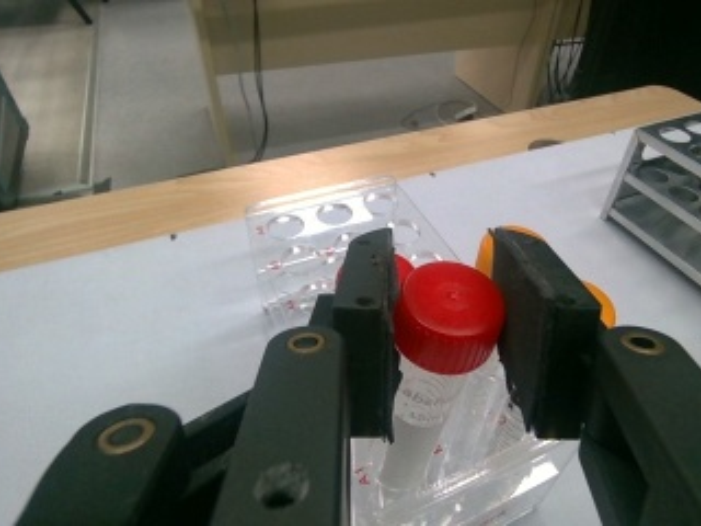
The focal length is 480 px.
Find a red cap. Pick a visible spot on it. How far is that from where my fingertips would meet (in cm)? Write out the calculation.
Where the fingertips would meet: at (436, 271), depth: about 11.2 cm
Red cap: at (450, 303), depth: about 9.8 cm
Ahead = object depth - fingertip depth = 9.8 - 11.2 = -1.4 cm
Right of the fingertips: about 0.2 cm
Down from the fingertips: about 0.6 cm
Distance = sqrt(ahead^2 + right^2 + down^2) = sqrt((-1.4)^2 + 0.2^2 + 0.6^2) = 1.5 cm
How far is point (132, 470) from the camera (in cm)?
5.2
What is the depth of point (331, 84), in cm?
215.6
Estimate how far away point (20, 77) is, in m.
2.108
